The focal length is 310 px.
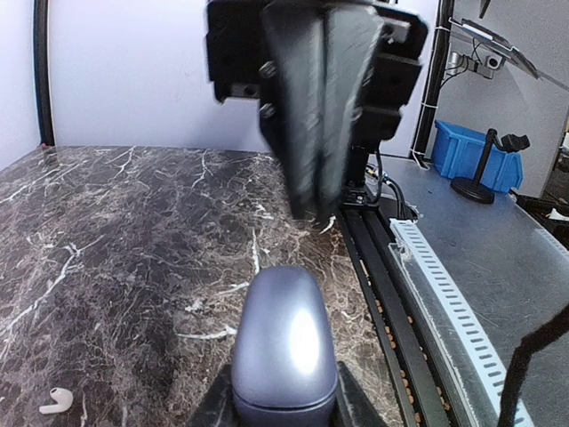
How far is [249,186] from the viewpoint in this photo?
50.3cm

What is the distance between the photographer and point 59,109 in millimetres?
651

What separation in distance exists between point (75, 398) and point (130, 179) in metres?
0.393

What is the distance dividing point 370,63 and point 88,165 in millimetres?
599

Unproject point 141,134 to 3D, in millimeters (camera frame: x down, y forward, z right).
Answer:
(-201, 700, -341)

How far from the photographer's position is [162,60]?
616 mm

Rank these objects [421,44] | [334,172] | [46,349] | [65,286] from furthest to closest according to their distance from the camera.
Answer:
[65,286]
[46,349]
[421,44]
[334,172]

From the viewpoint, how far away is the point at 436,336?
253 millimetres

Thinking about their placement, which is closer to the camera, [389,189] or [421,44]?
[421,44]

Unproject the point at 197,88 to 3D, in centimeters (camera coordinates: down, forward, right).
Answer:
(-29.4, 65.5, -18.5)

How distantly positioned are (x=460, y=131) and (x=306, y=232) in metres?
0.571

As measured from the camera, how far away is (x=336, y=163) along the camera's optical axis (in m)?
0.082

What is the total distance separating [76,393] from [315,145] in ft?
0.791

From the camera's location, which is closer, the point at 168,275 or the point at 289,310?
the point at 289,310

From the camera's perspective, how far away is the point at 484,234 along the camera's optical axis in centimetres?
43.9

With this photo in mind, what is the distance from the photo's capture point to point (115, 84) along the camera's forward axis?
63.4cm

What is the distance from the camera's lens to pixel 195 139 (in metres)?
0.713

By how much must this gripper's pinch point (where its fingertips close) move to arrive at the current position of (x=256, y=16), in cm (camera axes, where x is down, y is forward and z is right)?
(-13.6, 1.5, -1.1)

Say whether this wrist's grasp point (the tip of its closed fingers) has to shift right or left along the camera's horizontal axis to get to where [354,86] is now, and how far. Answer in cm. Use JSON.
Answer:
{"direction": "right", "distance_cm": 2.1}

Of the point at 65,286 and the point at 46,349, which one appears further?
the point at 65,286

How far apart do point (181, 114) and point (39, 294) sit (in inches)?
21.49

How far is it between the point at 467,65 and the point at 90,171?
35.59 inches

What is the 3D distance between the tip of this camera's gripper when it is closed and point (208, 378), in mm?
145

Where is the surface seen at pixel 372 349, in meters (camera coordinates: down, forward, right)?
(0.119, 0.244, 0.084)

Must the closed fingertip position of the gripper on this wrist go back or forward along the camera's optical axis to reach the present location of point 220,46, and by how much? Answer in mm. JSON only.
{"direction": "forward", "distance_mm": 32}

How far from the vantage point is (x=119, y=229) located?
1.179 ft

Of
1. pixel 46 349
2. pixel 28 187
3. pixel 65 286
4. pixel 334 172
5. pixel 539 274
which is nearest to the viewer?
pixel 334 172
